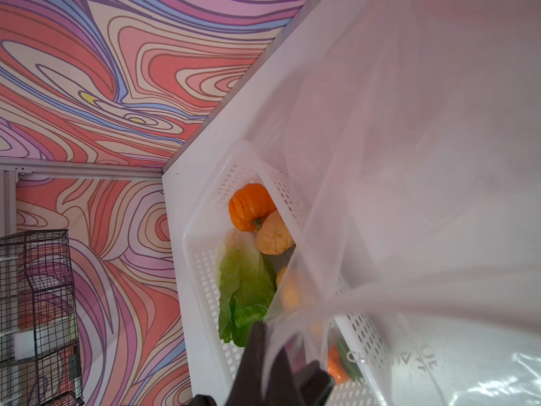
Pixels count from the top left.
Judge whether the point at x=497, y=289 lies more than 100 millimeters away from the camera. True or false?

true

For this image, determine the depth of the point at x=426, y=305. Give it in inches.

~10.0 inches

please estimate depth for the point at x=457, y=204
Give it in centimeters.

~23.2 centimeters

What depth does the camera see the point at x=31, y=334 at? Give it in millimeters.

~441 millimeters

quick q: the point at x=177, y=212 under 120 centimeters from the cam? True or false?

true

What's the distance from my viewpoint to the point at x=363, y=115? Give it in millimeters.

~295 millimeters

